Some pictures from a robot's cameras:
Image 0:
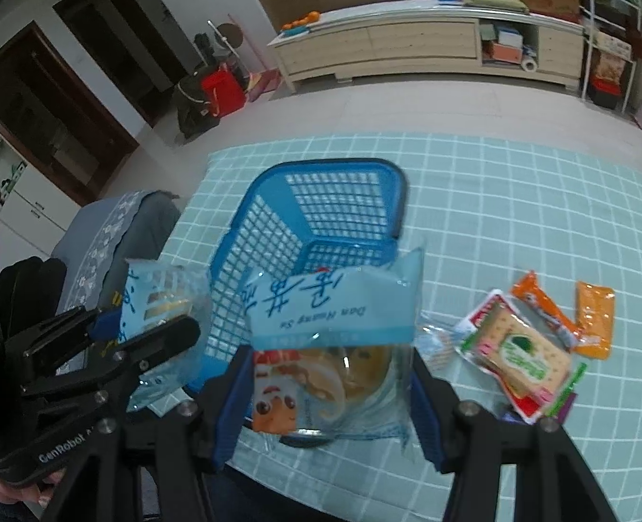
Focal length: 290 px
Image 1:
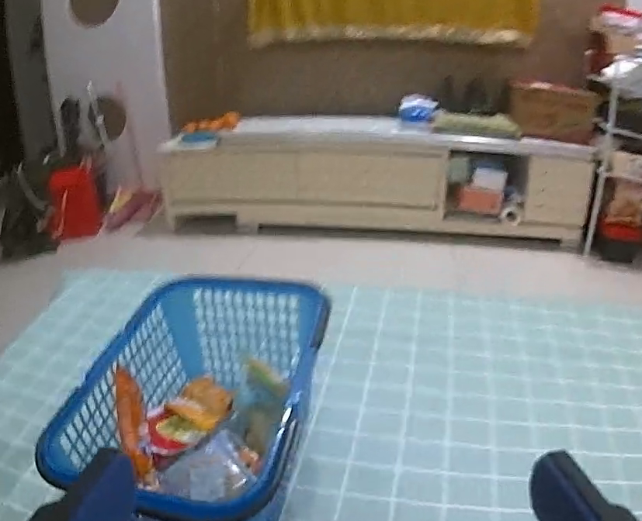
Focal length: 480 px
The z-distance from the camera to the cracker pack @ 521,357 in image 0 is 22.2 cm.
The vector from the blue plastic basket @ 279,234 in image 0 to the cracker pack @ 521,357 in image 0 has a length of 31.0 cm.
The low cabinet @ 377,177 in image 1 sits 173.2 cm from the camera.
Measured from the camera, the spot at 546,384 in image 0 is 19.7 cm away.
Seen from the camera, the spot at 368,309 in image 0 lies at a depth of 9.9 cm.
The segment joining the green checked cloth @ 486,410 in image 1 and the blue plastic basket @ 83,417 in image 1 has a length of 38.4 cm.
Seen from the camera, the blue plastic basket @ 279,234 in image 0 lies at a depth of 36.0 cm.
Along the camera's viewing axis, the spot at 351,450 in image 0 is 25.7 cm out.
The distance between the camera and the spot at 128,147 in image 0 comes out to 237.0 cm.
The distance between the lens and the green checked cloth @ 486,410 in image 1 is 45.4 cm.
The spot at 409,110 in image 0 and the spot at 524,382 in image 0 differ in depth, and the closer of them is the spot at 524,382 in image 0.
